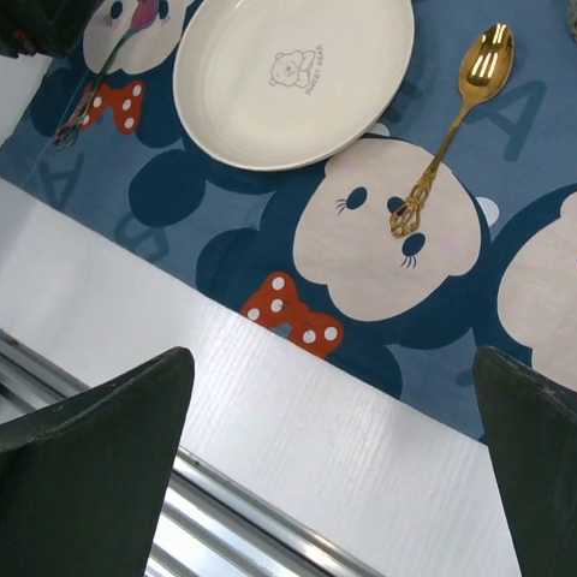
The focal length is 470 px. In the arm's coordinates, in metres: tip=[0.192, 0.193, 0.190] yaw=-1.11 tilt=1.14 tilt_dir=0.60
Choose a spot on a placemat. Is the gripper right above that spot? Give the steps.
Placemat: at (575, 207)
Spot straight below the gripper: (406, 386)
Offset right in the image ~ 0.115 m
Offset up in the image ~ 0.114 m
Image right, in the arm's axes = (cos(yaw), sin(yaw)) = (cos(-1.11), sin(-1.11)) = (0.445, -0.896)
Image up, in the arm's axes = (-sin(yaw), cos(yaw)) = (0.896, 0.445)
Move = offset right * image right + offset up * image up = 0.115 * (0.445, -0.896) + 0.114 * (0.896, 0.445) = (0.153, -0.052) m
Goal = tip + move = (0.192, 0.193) + (0.153, -0.052) = (0.345, 0.141) m
Length of the move = sqrt(0.153**2 + (-0.052)**2) = 0.162 m
Lined up (within 0.02 m)? 0.162 >= 0.02, so no
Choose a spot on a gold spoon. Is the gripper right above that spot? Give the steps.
Gold spoon: at (483, 75)
Spot straight below the gripper: (406, 386)
Offset right in the image ~ 0.063 m
Offset up in the image ~ 0.212 m
Image right, in the arm's axes = (cos(yaw), sin(yaw)) = (cos(-1.11), sin(-1.11)) = (0.445, -0.896)
Image up, in the arm's axes = (-sin(yaw), cos(yaw)) = (0.896, 0.445)
Move = offset right * image right + offset up * image up = 0.063 * (0.445, -0.896) + 0.212 * (0.896, 0.445) = (0.218, 0.038) m
Goal = tip + move = (0.192, 0.193) + (0.218, 0.038) = (0.410, 0.231) m
Length of the move = sqrt(0.218**2 + 0.038**2) = 0.221 m
Lined up (within 0.02 m)? 0.221 >= 0.02, so no
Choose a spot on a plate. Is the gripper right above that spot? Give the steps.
Plate: at (284, 81)
Spot straight below the gripper: (406, 386)
Offset right in the image ~ -0.093 m
Offset up in the image ~ 0.246 m
Image right, in the arm's axes = (cos(yaw), sin(yaw)) = (cos(-1.11), sin(-1.11)) = (0.445, -0.896)
Image up, in the arm's axes = (-sin(yaw), cos(yaw)) = (0.896, 0.445)
Move = offset right * image right + offset up * image up = -0.093 * (0.445, -0.896) + 0.246 * (0.896, 0.445) = (0.179, 0.193) m
Goal = tip + move = (0.192, 0.193) + (0.179, 0.193) = (0.371, 0.386) m
Length of the move = sqrt(0.179**2 + 0.193**2) = 0.263 m
Lined up (within 0.02 m)? 0.263 >= 0.02, so no
